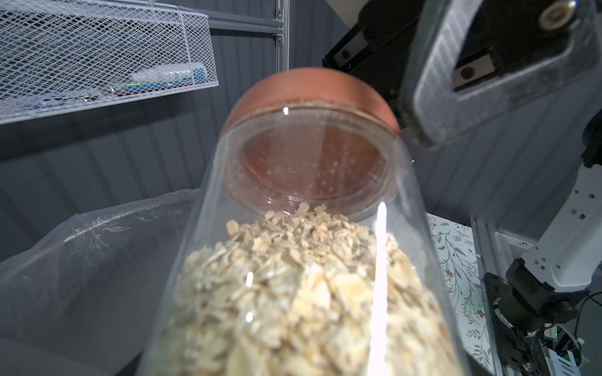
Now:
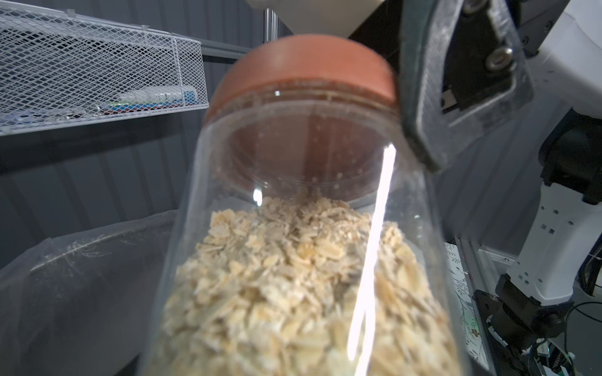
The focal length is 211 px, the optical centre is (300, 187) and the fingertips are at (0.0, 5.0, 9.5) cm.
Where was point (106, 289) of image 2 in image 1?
[128, 259]
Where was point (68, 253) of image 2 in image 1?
[93, 227]
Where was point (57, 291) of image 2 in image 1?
[88, 259]
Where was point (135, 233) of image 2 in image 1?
[150, 211]
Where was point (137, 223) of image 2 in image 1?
[151, 202]
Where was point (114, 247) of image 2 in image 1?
[133, 222]
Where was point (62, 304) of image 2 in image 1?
[93, 270]
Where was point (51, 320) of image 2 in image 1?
[85, 284]
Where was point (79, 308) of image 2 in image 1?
[107, 274]
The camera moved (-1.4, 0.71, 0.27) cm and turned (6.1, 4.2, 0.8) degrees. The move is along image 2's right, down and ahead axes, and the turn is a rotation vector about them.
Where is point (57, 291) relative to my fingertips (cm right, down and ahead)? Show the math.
Match in image 1: (88, 259)
Lens distortion: small
Corrected for the turn = (88, 259) rotated by (-6.1, -4.2, -0.8) degrees = (44, 296)
Parallax in x = 44 - 57 = -13 px
Pixels from centre = 44 - 300 = -256 px
Depth = (focal length · move right - pixels from centre · move ahead) / parallax = (211 · (-1.4) - (-256) · 0.27) / (-13) = (-295.4 - (-69.12)) / (-13) = -226.28 / (-13) = 17.4 cm
Right of the camera ≈ -20.2 cm
Down from the camera ≈ 8.0 cm
From the fingertips = (right, down, depth) - fingertips = (-20.2, 8.0, 17.4) - (0.0, 5.0, 9.5) = (-20.2, 3.0, 7.9) cm
If I closed now, would that point be between the fingertips? no
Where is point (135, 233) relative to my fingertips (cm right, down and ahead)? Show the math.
Match in image 1: (150, 211)
Lens distortion: small
Corrected for the turn = (150, 211) rotated by (-6.1, -4.2, -0.8) degrees = (123, 239)
Parallax in x = 123 - 135 = -12 px
Pixels from centre = 123 - 300 = -177 px
Depth = (focal length · move right - pixels from centre · move ahead) / parallax = (211 · (-1.4) - (-177) · 0.27) / (-12) = (-295.4 - (-47.79)) / (-12) = -247.61 / (-12) = 20.6 cm
Right of the camera ≈ -16.1 cm
Down from the camera ≈ 4.2 cm
From the fingertips = (right, down, depth) - fingertips = (-16.1, 4.2, 20.6) - (0.0, 5.0, 9.5) = (-16.1, -0.8, 11.1) cm
If I closed now, would that point be between the fingertips? no
